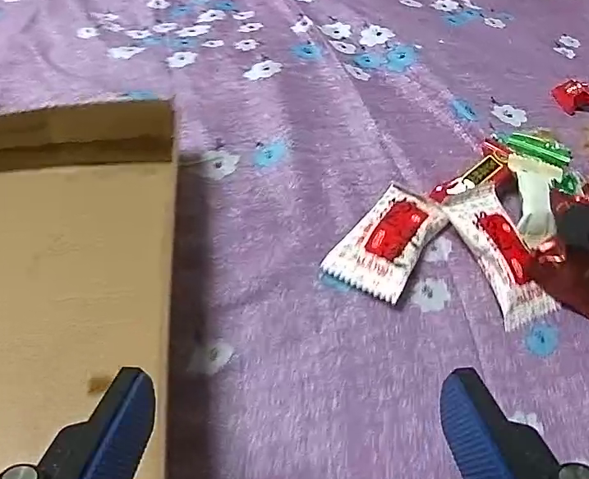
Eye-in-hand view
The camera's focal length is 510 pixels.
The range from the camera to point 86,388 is 0.190m.
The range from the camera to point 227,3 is 0.428m.
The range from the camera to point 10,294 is 0.216m.
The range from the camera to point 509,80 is 0.368m.
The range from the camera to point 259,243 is 0.249m.
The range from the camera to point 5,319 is 0.207m.
